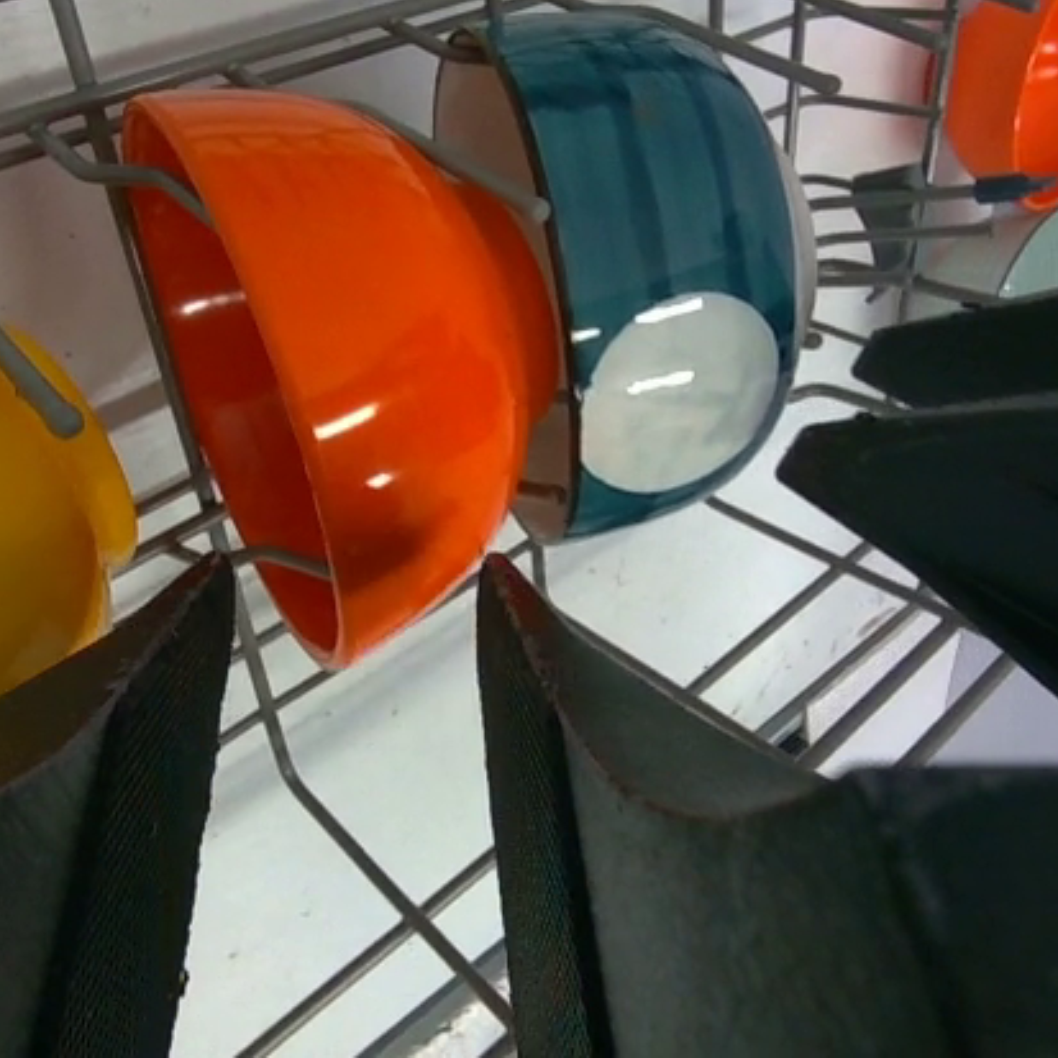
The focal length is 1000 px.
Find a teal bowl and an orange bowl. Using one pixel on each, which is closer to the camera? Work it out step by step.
Teal bowl: pixel (672, 249), depth ≈ 17.5 cm
Orange bowl: pixel (365, 385), depth ≈ 14.9 cm
Compare the depths: 14.9 < 17.5
Closer to the camera: orange bowl
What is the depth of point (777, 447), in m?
0.485
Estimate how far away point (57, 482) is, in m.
0.153
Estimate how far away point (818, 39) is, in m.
0.397
